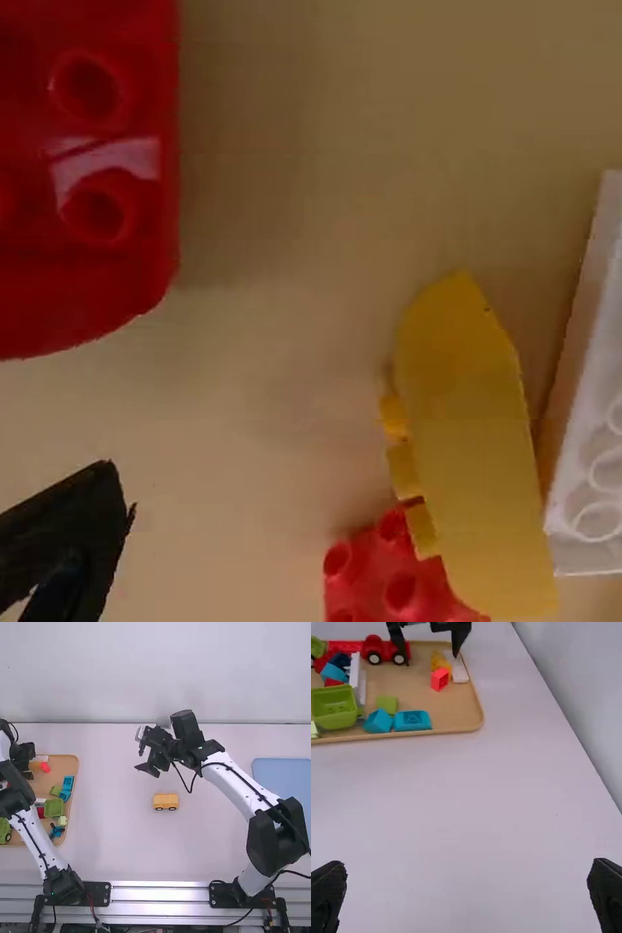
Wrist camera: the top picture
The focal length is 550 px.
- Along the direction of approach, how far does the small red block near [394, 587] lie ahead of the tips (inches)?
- Around 0.3 inches.
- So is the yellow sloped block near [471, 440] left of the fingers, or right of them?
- Right.
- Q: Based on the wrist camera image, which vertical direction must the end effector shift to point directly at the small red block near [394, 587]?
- Down.
